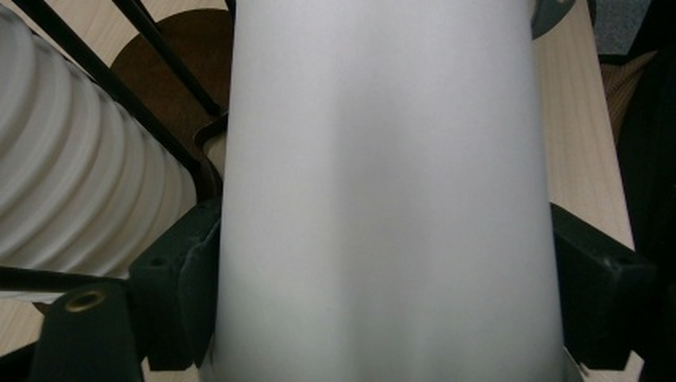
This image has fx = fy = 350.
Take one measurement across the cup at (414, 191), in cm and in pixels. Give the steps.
Physical size ≈ 6.4 cm
Opposite edges: (224, 191), (546, 191)
Size in the image = 546 − 224 = 322 px
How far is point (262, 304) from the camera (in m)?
0.06
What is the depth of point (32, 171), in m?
0.10
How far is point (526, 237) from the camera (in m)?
0.06
